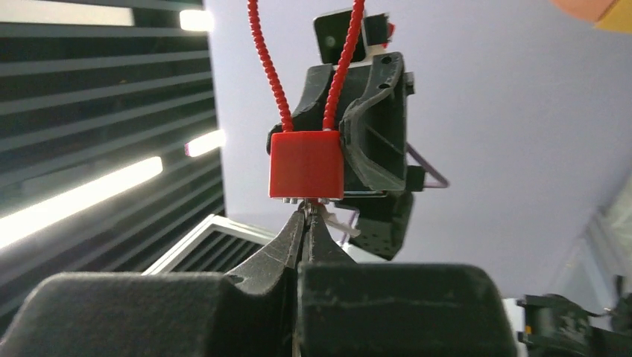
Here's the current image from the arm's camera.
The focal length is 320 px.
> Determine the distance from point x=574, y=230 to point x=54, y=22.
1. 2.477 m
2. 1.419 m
1
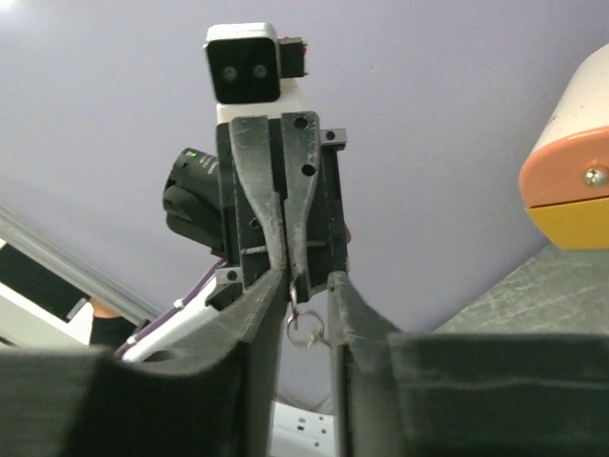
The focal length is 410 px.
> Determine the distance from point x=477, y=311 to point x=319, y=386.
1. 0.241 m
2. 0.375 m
2
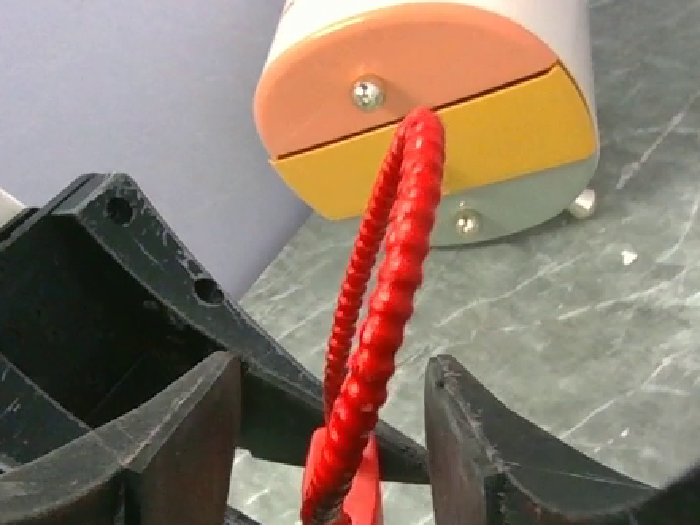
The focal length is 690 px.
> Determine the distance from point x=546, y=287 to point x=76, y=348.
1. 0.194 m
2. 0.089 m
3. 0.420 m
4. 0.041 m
3
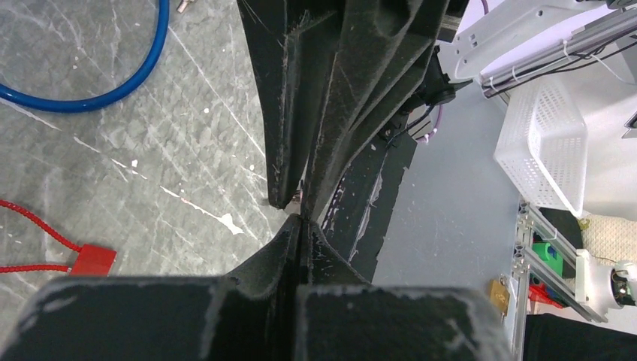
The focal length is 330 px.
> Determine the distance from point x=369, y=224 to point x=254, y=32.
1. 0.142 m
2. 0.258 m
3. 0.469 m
3
